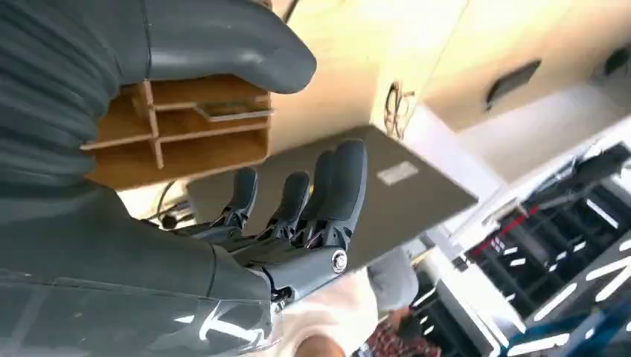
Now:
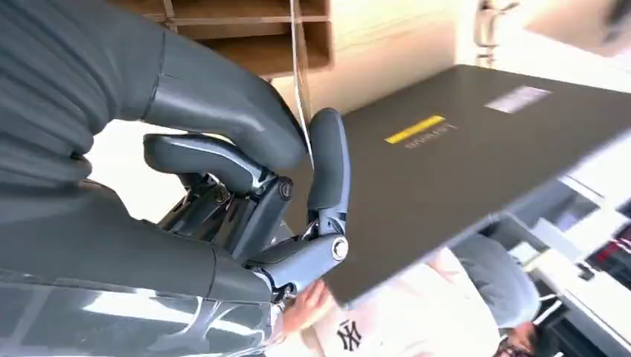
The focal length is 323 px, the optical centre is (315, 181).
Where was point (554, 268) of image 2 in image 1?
[436, 261]
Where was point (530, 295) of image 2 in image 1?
[411, 284]
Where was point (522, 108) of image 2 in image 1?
[398, 183]
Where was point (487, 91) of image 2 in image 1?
[384, 160]
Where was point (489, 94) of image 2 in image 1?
[385, 164]
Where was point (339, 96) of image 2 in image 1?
[272, 142]
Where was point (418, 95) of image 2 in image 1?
[334, 149]
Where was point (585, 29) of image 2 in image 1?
[469, 103]
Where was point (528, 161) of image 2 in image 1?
[389, 230]
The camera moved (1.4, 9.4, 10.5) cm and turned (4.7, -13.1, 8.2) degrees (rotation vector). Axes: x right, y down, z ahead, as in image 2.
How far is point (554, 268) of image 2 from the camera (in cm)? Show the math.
Match in image 1: (436, 261)
Lens distortion: small
With the camera's turn undone = (436, 261) rotated by (-4.7, 13.1, -8.2) degrees = (549, 275)
Shift in y = 275 − 268 = 7 px, too small to triangulate
Estimated depth ≈ 253.4 cm
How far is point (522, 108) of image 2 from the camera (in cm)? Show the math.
Match in image 1: (398, 183)
Lens distortion: small
With the camera's turn undone = (398, 183) rotated by (-4.7, 13.1, -8.2) degrees = (485, 192)
Shift in y = 192 − 108 = 84 px
Pixels from centre = 192 − 181 = 11 px
Depth = (focal length × move down − pixels from centre × move ahead) / shift = (323 × 9.4 − 11 × 10.5) / 84 = (3036.2 − 115.5) / 84 = 2920.7 / 84 = 34.8 cm
